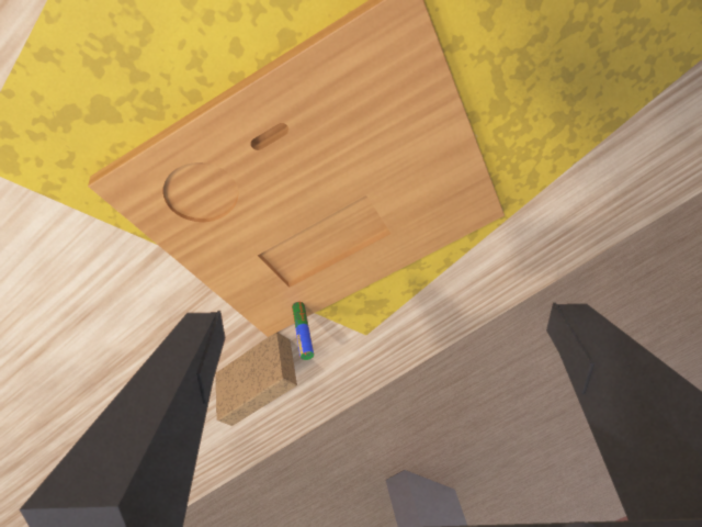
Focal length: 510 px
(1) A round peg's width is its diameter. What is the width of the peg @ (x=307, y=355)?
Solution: ~0.009 m
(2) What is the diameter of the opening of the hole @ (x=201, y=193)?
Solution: ~0.039 m
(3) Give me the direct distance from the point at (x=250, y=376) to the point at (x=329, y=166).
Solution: ~0.175 m
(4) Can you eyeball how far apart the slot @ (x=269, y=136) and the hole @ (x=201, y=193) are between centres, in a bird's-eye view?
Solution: ~0.049 m
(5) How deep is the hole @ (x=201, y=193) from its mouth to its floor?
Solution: ~0.003 m
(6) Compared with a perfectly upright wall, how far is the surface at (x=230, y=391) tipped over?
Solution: ~0 deg
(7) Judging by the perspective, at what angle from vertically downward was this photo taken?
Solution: ~46 deg
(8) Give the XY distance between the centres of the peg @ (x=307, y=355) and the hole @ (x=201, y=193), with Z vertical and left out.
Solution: ~0.111 m
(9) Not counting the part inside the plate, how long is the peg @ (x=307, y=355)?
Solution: ~0.042 m
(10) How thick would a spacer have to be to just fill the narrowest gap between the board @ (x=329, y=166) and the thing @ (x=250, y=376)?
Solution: ~0.009 m
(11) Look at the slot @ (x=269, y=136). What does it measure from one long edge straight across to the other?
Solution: ~0.007 m
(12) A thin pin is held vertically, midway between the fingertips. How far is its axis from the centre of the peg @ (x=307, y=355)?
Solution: ~0.173 m
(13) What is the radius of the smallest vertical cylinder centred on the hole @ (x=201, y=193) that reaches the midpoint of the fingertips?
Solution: ~0.090 m
